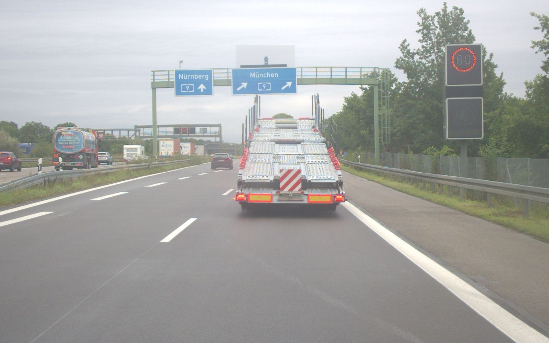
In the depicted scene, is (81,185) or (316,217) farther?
(81,185)

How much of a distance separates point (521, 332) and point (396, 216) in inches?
608

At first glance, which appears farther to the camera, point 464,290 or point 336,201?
point 336,201

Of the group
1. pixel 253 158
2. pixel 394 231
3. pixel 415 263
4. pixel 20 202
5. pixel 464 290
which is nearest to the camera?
pixel 464 290

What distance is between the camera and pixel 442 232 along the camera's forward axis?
19173mm

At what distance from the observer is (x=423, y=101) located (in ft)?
221

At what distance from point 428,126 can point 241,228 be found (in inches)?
2267

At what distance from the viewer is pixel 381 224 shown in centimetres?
2098

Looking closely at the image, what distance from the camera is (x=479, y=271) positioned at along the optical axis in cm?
1292

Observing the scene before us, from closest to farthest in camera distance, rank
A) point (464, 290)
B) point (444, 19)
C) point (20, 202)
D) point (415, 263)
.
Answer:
point (464, 290) < point (415, 263) < point (20, 202) < point (444, 19)

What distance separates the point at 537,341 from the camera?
8071 millimetres

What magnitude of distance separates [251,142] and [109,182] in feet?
56.1

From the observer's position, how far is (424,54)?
2706 inches

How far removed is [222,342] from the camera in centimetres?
798

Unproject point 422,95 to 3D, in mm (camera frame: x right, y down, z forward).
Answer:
(10337, -5011, 67738)

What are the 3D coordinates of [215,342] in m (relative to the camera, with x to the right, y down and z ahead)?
(-0.47, 1.42, 7.99)

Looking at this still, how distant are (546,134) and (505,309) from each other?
38.9m

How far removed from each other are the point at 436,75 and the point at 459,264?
53595mm

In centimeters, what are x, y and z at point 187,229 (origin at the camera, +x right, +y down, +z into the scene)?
(-166, 120, 1912)

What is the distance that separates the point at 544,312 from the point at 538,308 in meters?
0.23

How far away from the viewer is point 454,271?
42.2ft

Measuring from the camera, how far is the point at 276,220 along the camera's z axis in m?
21.7

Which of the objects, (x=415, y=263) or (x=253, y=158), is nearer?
(x=415, y=263)
